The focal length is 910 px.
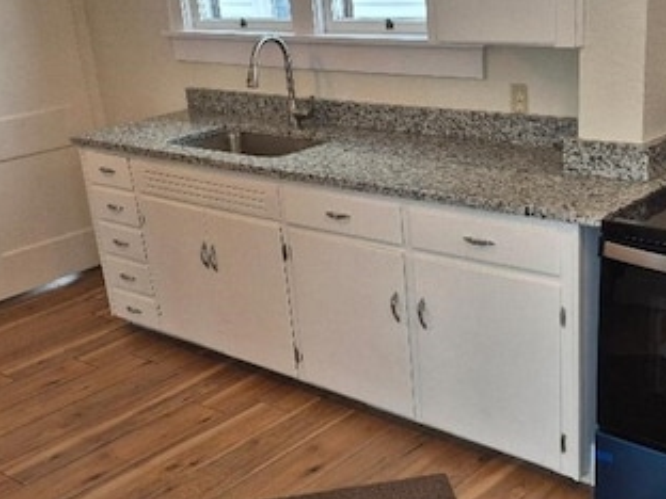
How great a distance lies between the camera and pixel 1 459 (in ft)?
10.3

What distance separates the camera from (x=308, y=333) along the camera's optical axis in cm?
320

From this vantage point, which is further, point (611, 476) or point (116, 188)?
point (116, 188)

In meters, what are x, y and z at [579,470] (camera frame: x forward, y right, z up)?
(2.57, 0.72, -0.64)

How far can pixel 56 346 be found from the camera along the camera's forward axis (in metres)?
4.02

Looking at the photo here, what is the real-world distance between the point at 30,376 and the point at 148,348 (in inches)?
18.8

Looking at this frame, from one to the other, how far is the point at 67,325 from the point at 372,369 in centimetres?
182

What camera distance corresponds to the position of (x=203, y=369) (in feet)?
12.0

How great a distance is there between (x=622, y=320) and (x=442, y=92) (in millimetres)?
1312

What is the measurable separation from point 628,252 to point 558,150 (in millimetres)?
847

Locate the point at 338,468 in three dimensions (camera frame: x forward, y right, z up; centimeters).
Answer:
(288, 2, -70)

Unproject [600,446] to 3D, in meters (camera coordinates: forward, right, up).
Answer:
(2.44, 0.74, -0.54)

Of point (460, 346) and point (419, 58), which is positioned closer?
point (460, 346)

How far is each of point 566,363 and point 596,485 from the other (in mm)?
361

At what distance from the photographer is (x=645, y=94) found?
2456 mm

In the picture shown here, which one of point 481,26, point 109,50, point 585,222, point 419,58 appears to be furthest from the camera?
point 109,50

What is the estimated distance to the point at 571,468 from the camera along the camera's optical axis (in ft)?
8.49

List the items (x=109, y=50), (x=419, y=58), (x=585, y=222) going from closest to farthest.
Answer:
(x=585, y=222) → (x=419, y=58) → (x=109, y=50)

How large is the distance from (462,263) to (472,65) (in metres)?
0.87

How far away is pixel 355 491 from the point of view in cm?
274

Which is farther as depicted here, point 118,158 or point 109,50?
point 109,50

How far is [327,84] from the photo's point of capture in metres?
3.70

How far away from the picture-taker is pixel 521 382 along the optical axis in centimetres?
261
